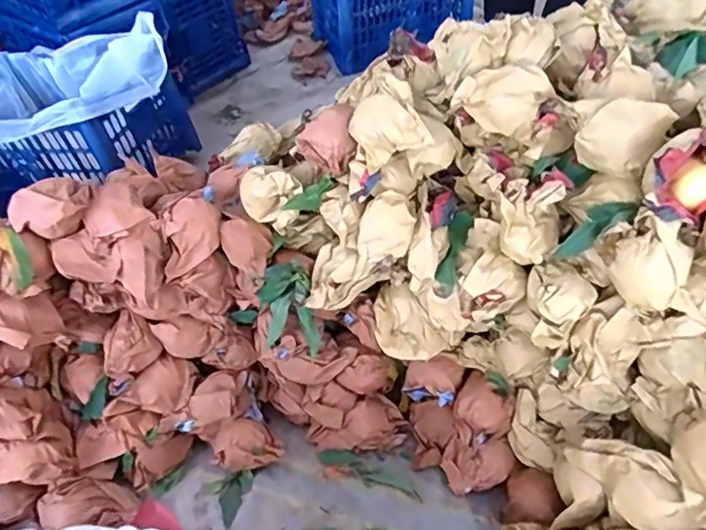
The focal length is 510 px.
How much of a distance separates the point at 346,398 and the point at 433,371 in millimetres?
132

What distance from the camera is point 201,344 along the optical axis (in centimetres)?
74.1

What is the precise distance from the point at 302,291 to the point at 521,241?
10.75 inches

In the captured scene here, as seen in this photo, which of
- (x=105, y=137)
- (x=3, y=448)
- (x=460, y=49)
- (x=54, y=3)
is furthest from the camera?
(x=54, y=3)

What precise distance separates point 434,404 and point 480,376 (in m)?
0.078

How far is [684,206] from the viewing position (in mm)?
477

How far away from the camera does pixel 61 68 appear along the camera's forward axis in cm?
122.1

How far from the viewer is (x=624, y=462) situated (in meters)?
0.532

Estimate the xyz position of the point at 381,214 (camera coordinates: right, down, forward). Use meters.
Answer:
(0.035, -0.063, 0.642)

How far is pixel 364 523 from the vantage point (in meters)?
0.680

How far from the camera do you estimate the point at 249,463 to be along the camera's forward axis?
0.712m

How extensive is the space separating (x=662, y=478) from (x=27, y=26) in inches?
64.58

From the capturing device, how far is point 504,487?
0.679 m

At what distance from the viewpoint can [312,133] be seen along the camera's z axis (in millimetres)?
664

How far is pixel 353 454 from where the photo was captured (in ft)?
2.440

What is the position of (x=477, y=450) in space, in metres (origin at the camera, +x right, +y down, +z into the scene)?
(0.166, 0.248, 0.685)

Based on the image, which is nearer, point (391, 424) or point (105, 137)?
point (391, 424)

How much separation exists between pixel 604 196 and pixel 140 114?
923mm

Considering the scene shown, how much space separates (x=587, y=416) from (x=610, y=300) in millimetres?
149

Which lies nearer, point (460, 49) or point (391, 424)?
point (460, 49)

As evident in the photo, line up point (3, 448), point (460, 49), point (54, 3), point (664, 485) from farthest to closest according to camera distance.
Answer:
1. point (54, 3)
2. point (3, 448)
3. point (460, 49)
4. point (664, 485)

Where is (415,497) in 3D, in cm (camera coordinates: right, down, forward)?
(8.6, 32.0, 70.7)

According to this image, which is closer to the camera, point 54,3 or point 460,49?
point 460,49
